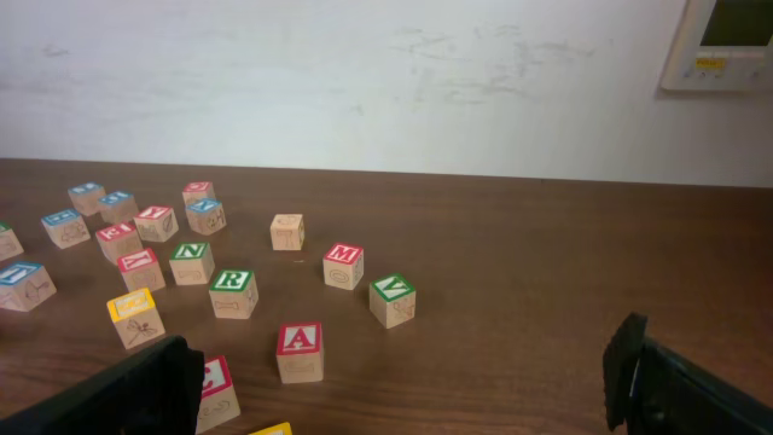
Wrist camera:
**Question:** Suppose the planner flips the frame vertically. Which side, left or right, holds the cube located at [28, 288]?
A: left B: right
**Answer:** A

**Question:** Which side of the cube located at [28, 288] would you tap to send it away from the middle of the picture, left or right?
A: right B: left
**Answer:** A

